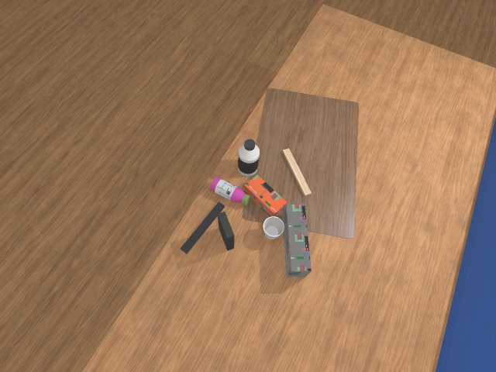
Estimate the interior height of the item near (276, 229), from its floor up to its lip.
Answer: 5.0 cm
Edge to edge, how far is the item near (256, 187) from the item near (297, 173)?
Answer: 7.0 cm
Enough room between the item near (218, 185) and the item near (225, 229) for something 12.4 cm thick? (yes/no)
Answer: no
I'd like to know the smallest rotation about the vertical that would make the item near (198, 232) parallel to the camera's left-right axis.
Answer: 55 deg
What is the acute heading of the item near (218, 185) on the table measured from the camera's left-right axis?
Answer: 28 deg
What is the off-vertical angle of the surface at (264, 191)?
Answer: 90 deg
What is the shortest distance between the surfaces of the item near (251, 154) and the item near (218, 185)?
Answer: 5.5 cm
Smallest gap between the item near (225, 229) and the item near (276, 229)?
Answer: 8.6 cm
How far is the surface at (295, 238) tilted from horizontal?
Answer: 0 deg
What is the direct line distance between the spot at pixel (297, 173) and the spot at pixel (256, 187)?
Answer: 14.7 cm
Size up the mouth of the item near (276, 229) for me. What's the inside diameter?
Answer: 5.3 cm
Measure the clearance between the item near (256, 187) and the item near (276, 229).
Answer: 1.4 cm
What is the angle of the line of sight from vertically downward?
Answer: 26 deg
